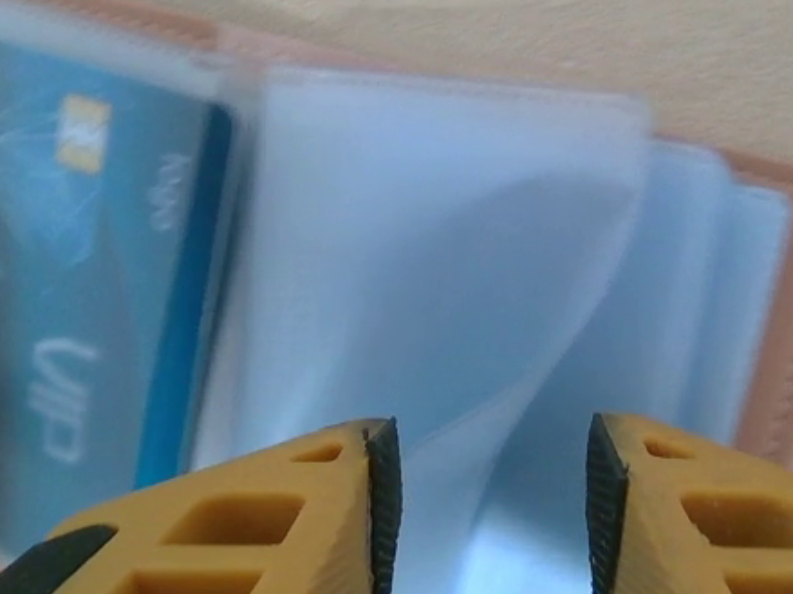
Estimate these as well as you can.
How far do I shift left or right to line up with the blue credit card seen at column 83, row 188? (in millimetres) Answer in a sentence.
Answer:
The sideways correction needed to align the end effector with the blue credit card seen at column 83, row 188 is 65 mm to the left.
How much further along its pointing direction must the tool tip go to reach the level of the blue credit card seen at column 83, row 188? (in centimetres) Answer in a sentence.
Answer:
Moving straight along its axis, the tool tip reaches the level of the blue credit card seen at column 83, row 188 after 2.9 cm.
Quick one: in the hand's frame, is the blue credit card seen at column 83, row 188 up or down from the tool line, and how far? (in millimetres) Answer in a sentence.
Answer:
The up/down move of the end effector in its own frame that lines it up with the blue credit card seen at column 83, row 188 is 23 mm up.
